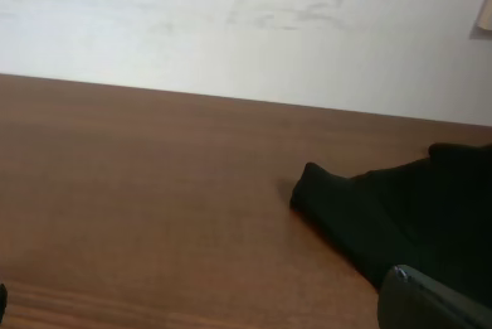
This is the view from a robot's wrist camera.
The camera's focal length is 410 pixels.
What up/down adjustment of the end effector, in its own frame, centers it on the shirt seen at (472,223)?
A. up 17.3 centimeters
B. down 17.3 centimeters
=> B
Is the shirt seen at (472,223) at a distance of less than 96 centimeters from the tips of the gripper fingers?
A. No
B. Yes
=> B
